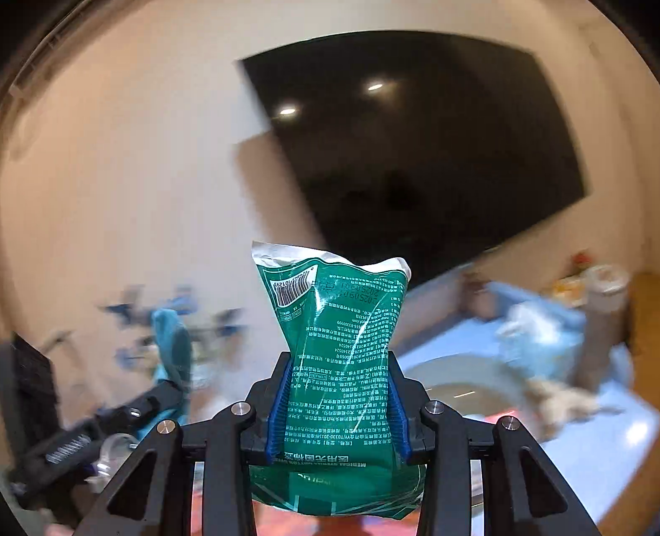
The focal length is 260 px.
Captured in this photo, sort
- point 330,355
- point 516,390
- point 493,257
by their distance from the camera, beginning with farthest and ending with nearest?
point 493,257, point 516,390, point 330,355

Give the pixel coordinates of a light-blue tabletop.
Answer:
(603,448)

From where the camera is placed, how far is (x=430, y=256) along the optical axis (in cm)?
46.2

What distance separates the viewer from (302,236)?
0.51 meters

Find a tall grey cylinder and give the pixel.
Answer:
[599, 331]

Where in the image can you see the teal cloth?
(172, 343)

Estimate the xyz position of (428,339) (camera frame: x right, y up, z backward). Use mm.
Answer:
(231, -166, -558)

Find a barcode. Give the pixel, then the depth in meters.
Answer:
(294, 287), 0.116 meters

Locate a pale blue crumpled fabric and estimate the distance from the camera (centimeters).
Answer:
(536, 326), 32.0 centimeters

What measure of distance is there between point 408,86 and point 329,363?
530 millimetres

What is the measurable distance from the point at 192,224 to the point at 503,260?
0.79m

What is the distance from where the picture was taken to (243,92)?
1.443 feet

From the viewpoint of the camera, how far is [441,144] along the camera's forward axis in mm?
432

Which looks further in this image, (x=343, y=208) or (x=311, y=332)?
(x=343, y=208)

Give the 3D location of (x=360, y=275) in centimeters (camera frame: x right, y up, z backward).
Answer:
(1.3, -0.3, -11.3)

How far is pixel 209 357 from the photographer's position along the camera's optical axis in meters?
0.45

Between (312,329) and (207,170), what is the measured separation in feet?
1.60

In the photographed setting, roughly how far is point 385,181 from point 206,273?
0.39 meters

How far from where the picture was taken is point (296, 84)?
1.232 feet

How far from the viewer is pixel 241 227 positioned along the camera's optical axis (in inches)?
19.33

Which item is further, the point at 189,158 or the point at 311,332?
the point at 189,158

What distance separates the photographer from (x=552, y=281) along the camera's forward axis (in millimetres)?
678
